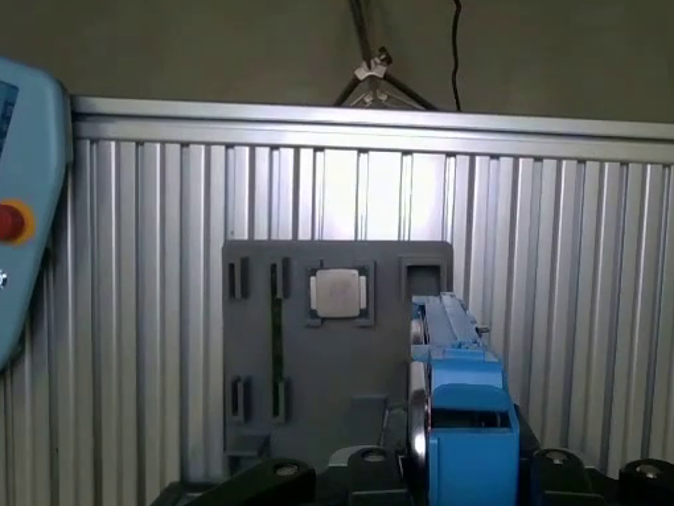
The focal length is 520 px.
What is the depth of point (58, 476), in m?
0.483
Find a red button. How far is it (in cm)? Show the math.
Pixel: (7, 218)
Edge pixels: (7, 205), (7, 241)
Span in the image = 241 - 205 = 36 px
Physical span: about 2.9 cm
Distance = focal length * physical span / span in the image = 520 * 2.9 / 36 = 41.9 cm
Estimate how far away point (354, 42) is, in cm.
122.1
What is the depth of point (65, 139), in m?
0.431
